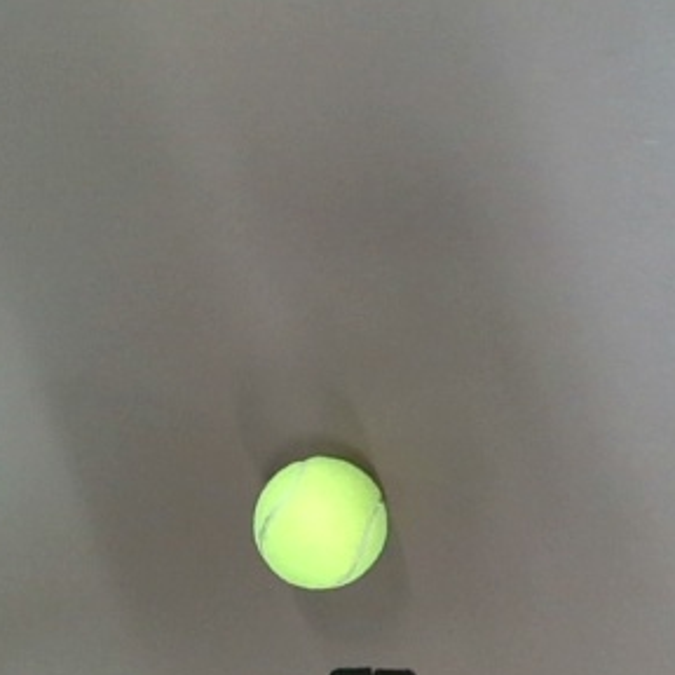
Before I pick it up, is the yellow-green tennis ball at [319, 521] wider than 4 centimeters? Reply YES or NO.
YES
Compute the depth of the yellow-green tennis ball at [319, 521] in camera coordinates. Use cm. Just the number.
40.3
